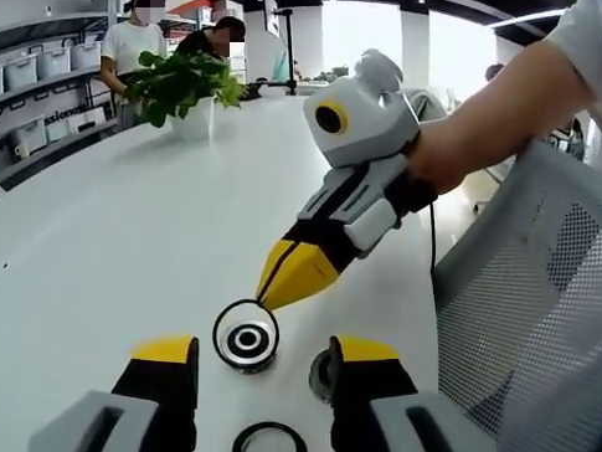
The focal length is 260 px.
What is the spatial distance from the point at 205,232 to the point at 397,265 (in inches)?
9.62

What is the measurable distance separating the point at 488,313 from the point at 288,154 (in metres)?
0.509

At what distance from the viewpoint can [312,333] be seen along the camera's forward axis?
0.696ft

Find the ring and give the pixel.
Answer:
(231, 316)

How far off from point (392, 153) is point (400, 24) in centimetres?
571.5

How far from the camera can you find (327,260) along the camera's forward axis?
6.04 inches

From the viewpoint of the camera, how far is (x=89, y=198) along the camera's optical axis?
0.428m

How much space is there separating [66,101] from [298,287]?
3.012 m

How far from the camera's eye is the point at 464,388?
15.8 cm

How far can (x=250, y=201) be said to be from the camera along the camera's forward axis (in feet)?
1.319

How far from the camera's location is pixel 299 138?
704 mm

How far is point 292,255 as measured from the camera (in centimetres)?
16.2

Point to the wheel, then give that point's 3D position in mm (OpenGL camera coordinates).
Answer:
(248, 343), at (-38, -89, -182)

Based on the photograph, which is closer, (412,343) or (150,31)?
(412,343)

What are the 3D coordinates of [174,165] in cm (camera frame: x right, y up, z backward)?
(-29.4, 14.1, -55.2)

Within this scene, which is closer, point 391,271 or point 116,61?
point 391,271

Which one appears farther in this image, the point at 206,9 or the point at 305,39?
the point at 305,39

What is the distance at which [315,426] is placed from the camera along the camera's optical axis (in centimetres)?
14.3

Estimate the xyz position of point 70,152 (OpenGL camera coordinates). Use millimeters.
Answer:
(-2069, 665, -1621)
